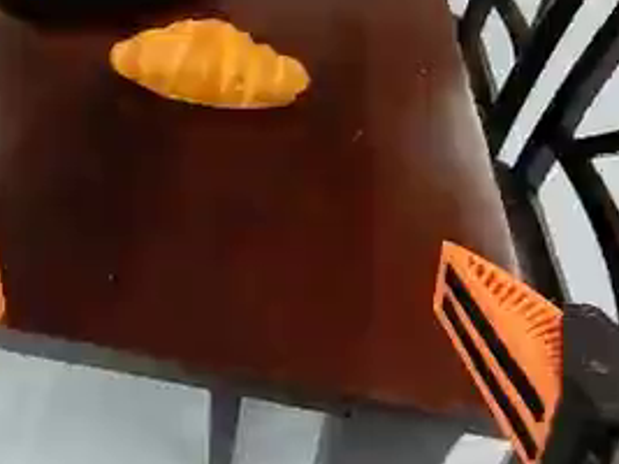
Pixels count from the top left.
Q: closest to cam between the spot at (569,455) and the spot at (191,314)?
A) the spot at (191,314)
B) the spot at (569,455)
A: B
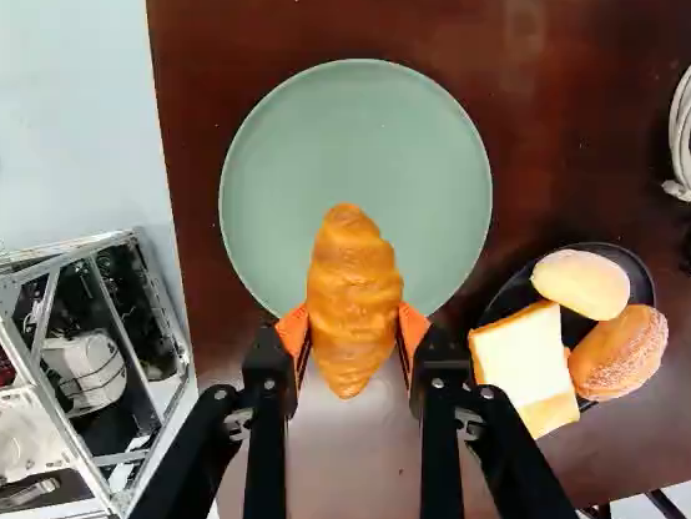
Q: closest to cam between the spot at (41,482) and the spot at (139,397)?
A) the spot at (139,397)
B) the spot at (41,482)
A: B
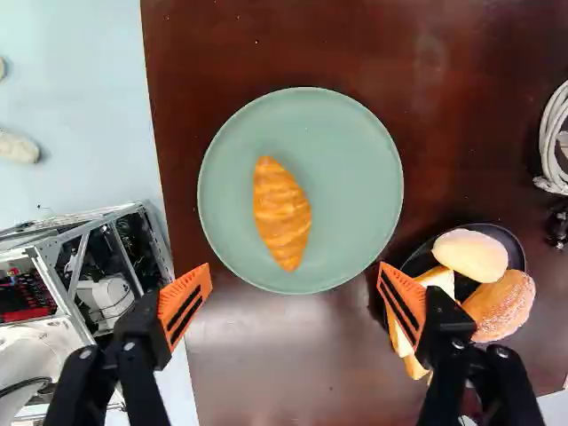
Q: closest to cam between the spot at (93,228) and the spot at (308,224)?
A) the spot at (308,224)
B) the spot at (93,228)
A: A
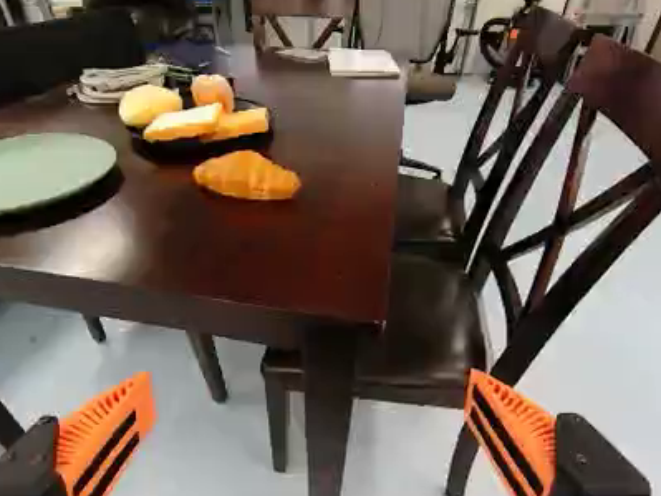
Q: closest to cam between the spot at (47,67) and the spot at (70,347)?
A) the spot at (47,67)
B) the spot at (70,347)
A: A
